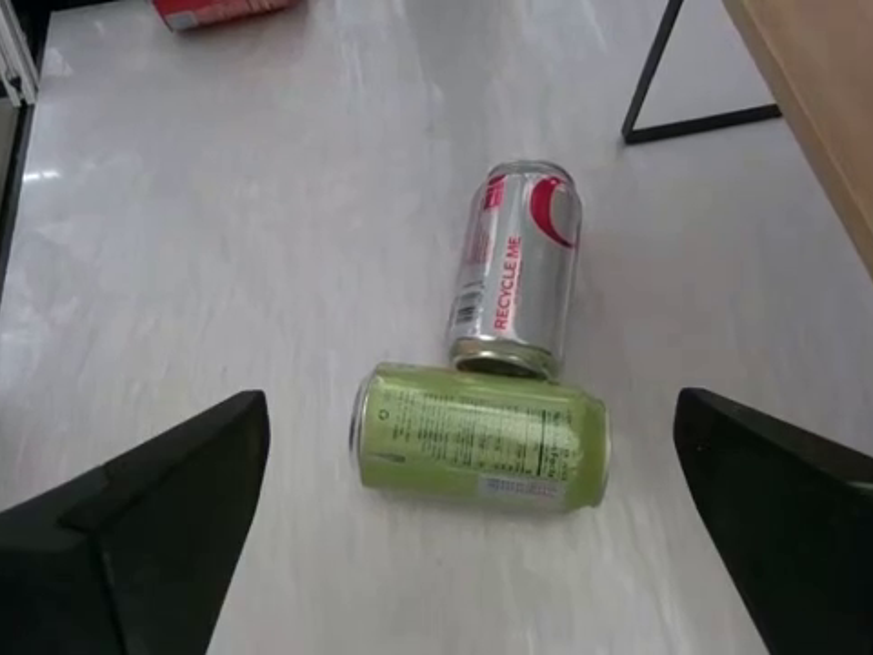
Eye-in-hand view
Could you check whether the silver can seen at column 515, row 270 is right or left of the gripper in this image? right
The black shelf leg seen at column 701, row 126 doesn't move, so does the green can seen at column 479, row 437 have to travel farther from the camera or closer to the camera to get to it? farther
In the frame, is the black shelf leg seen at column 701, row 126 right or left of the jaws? right
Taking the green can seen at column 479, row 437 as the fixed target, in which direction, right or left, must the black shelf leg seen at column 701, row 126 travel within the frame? left
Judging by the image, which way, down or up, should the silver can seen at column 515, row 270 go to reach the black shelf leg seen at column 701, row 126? up
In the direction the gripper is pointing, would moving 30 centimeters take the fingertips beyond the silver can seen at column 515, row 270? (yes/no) Yes
